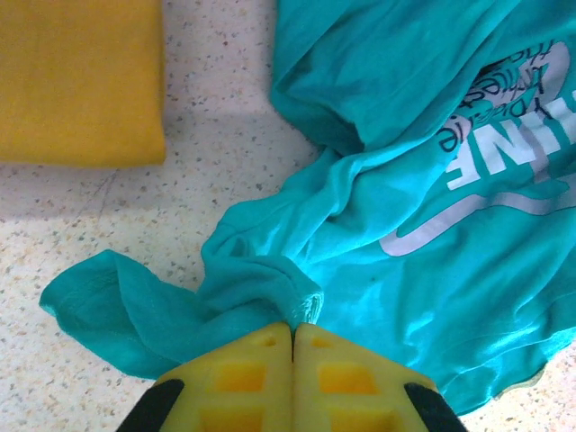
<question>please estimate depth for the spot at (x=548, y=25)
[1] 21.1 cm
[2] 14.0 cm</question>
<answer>[1]</answer>
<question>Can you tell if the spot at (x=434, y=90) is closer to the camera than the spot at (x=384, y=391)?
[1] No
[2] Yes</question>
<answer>[1]</answer>
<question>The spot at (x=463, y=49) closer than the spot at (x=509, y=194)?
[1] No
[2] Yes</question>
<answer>[2]</answer>
